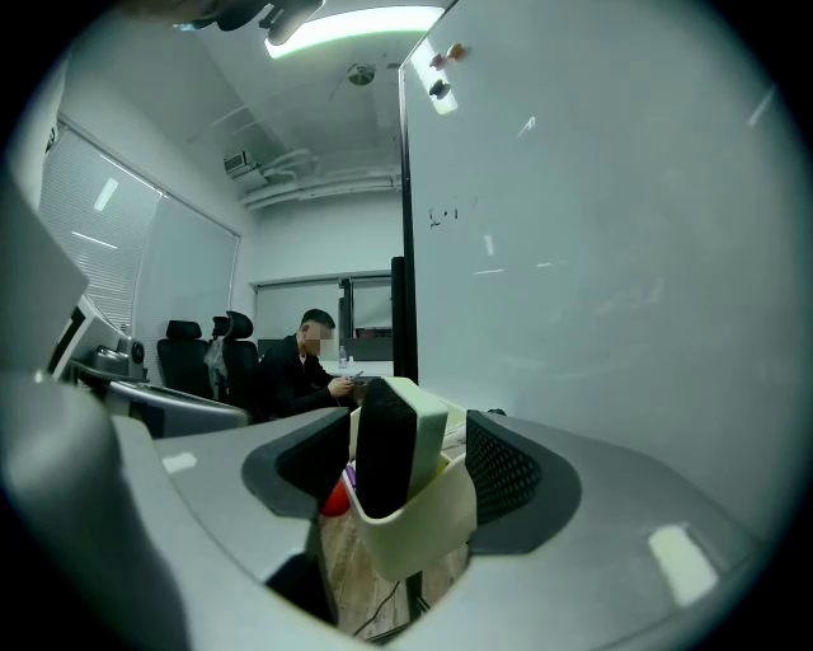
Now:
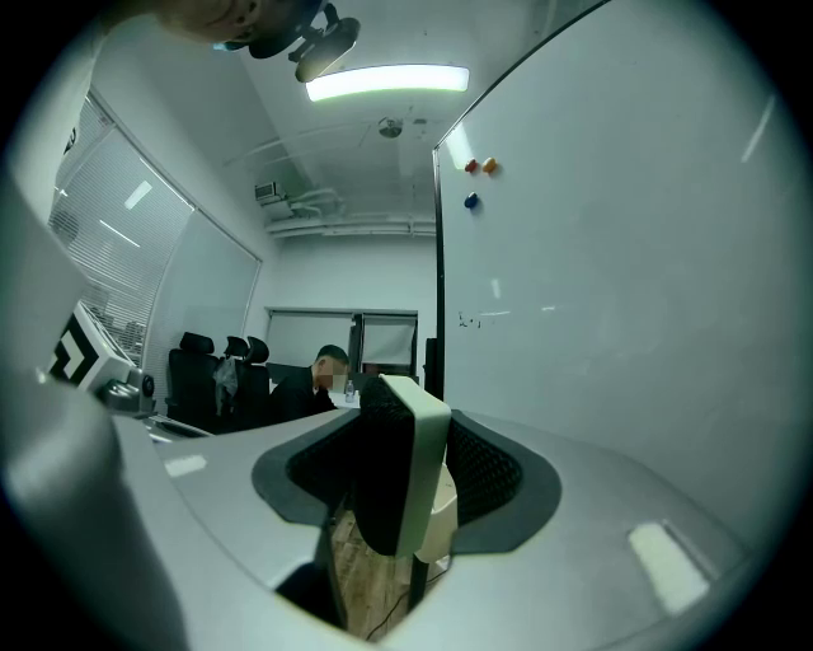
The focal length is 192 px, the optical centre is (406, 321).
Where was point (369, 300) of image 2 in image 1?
[355, 263]
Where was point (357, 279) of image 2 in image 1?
[341, 241]
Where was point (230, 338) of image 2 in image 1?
[215, 319]
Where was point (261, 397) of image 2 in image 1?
[249, 372]
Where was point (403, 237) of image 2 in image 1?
[386, 192]
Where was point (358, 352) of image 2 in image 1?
[349, 318]
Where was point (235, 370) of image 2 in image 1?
[222, 349]
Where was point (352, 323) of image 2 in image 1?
[341, 289]
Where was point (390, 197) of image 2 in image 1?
[369, 152]
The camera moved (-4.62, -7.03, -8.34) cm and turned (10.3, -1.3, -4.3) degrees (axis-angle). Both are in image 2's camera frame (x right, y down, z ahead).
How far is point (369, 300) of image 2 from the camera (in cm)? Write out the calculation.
Same point in image 1: (355, 263)
Lens distortion: small
Without the rotation = (355, 263) rotated by (-10.3, 1.3, 4.3) degrees = (365, 296)
Disparity in x = 365 - 369 = -4 px, too small to triangulate
Depth ~ 238.1 cm
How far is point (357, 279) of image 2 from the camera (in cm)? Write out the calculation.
Same point in image 1: (341, 241)
Lens distortion: small
Without the rotation = (341, 241) rotated by (-10.3, 1.3, 4.3) degrees = (354, 275)
Disparity in y = 275 - 279 = -4 px, too small to triangulate
Depth ~ 244.5 cm
